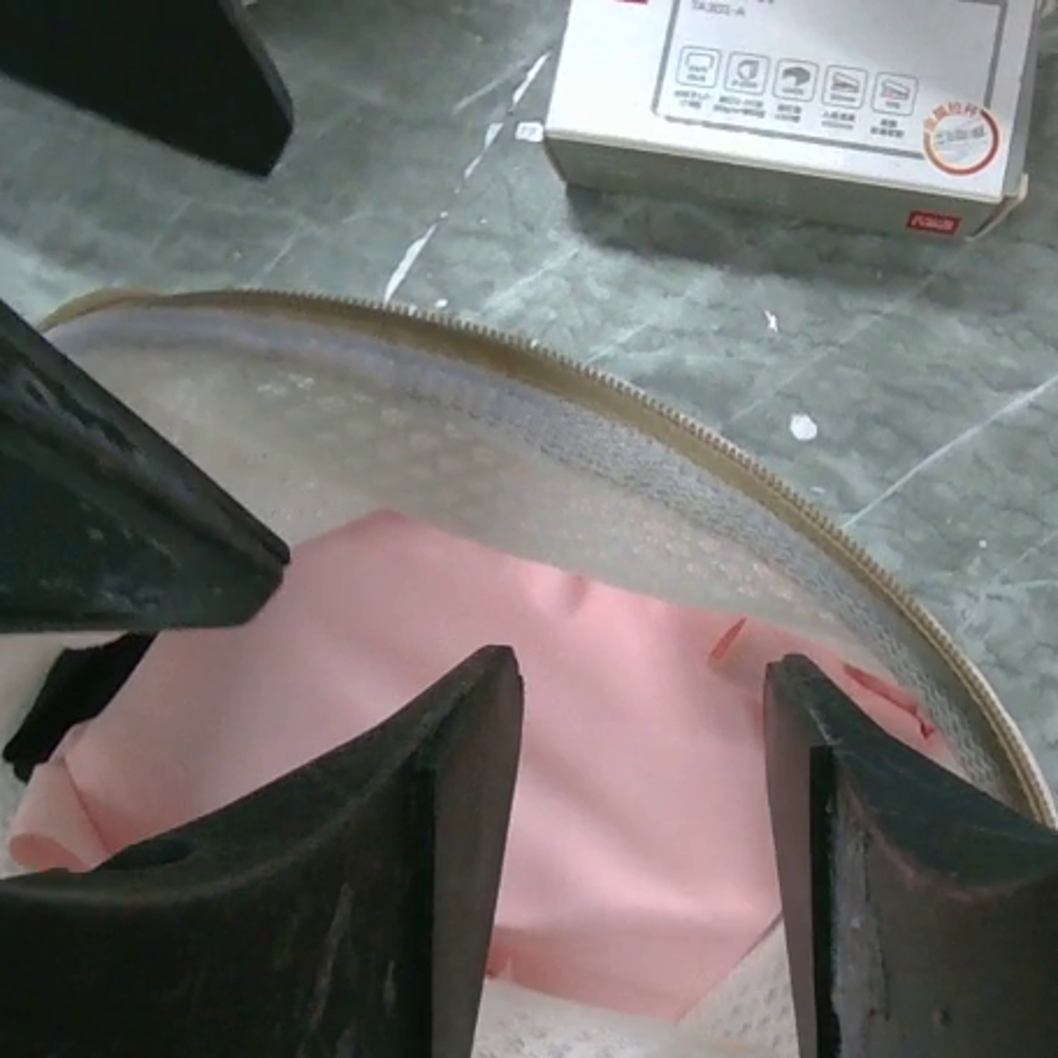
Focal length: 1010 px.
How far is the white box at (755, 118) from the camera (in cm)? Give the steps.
Real size: about 11.4 cm
Edges: (546, 118), (1026, 118)
Apparent size = 1026 - 546 = 480 px
Depth = focal length * real size / apparent size = 1010 * 11.4 / 480 = 24.0 cm
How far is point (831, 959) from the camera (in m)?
0.10
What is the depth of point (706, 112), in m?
0.24
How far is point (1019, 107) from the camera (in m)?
0.23
